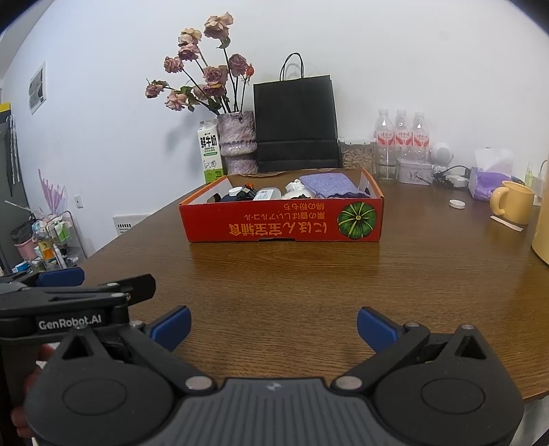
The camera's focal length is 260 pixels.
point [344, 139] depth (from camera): 704 millimeters
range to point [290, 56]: 688 millimeters
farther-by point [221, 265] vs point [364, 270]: 49 millimeters
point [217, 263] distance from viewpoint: 372 millimeters
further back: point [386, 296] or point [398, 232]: point [398, 232]
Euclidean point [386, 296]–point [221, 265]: 228 millimeters
